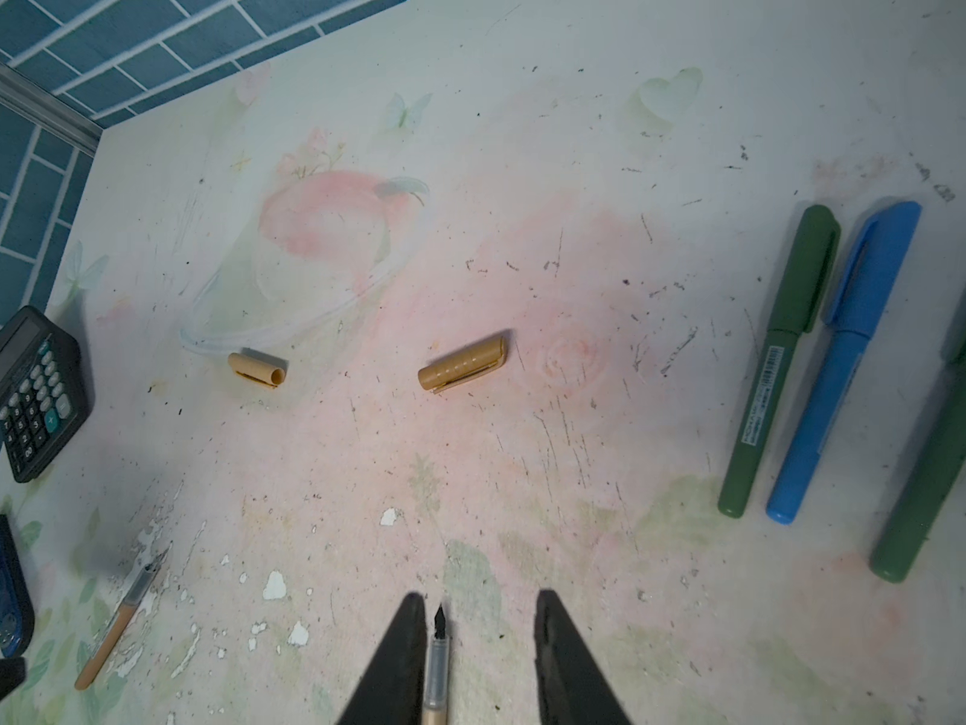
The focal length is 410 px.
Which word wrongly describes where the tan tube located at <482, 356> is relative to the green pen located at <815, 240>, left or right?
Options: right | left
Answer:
right
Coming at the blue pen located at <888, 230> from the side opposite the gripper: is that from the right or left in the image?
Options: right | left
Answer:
right
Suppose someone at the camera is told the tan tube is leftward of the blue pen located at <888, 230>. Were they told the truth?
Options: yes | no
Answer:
yes
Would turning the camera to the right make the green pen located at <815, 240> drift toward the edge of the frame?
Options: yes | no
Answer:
no
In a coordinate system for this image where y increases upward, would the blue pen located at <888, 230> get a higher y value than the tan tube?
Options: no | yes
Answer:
yes
